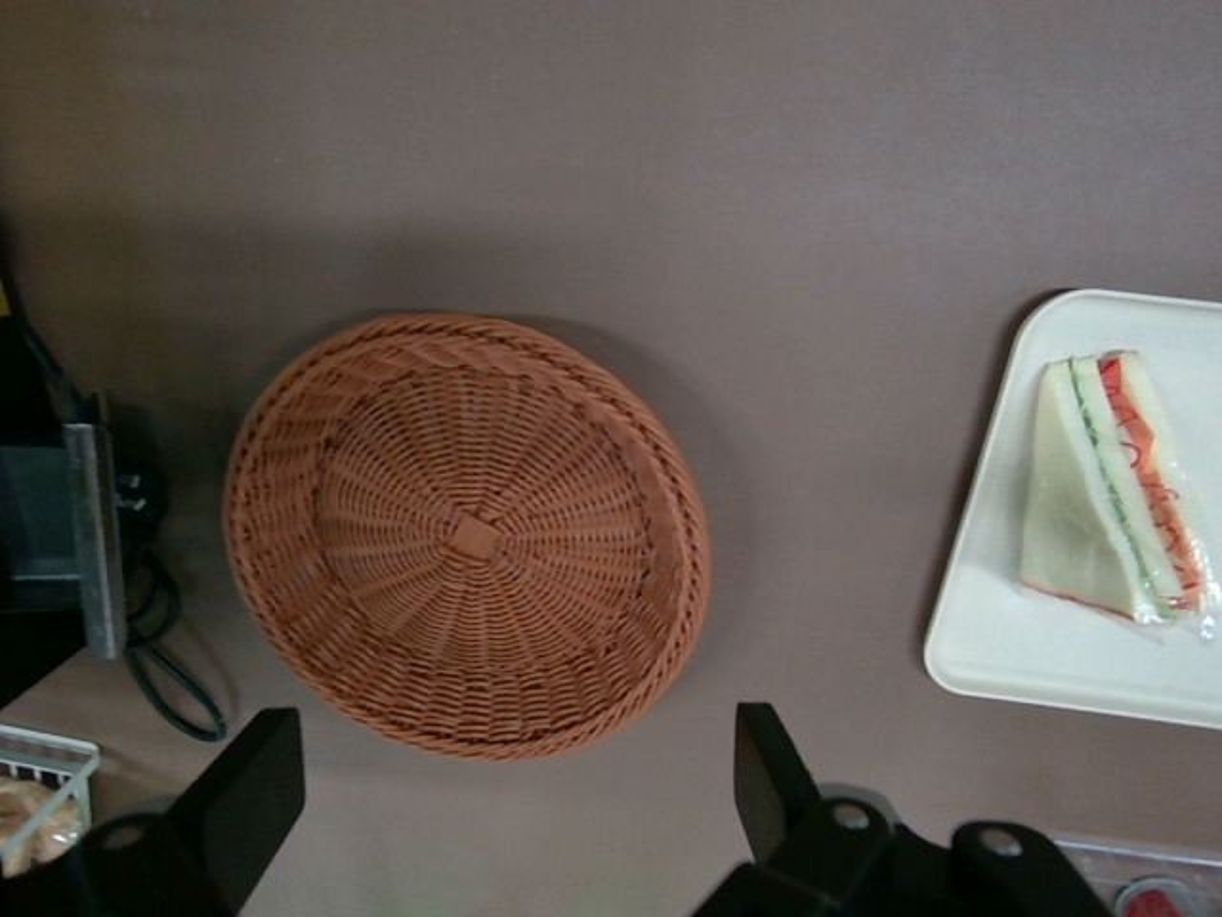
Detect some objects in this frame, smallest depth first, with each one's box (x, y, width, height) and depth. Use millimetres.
- wrapped sandwich: [1020, 352, 200, 284]; 410 mm
- brown wicker basket: [225, 315, 485, 443]; 475 mm
- white tray: [924, 290, 298, 438]; 482 mm
- white plastic basket: [0, 724, 99, 140]; 581 mm

